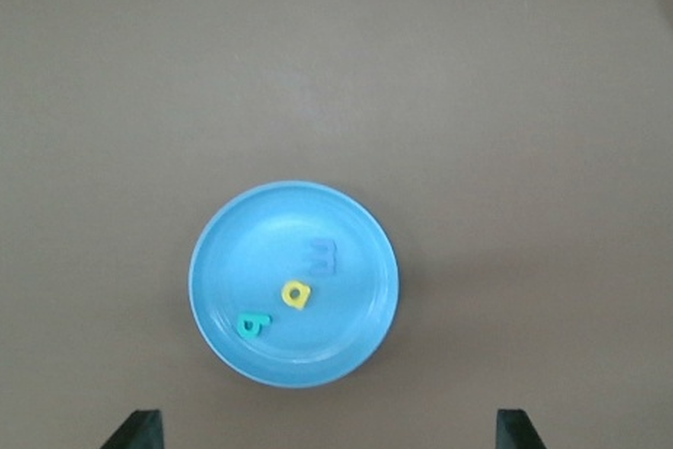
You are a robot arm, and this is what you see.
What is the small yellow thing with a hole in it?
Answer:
A toy letter, likely an "a"
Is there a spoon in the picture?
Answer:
No, there isn't.
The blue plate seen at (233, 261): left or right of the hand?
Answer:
left
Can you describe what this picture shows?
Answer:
A round blue plate holding yellow, green and blue toy letters sits on a plain grayish-brown surface, with two dark gripper tips at the bottom edge.
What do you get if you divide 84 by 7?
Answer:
12
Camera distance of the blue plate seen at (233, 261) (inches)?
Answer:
22 inches
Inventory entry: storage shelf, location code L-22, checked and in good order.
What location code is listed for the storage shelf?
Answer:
L-22
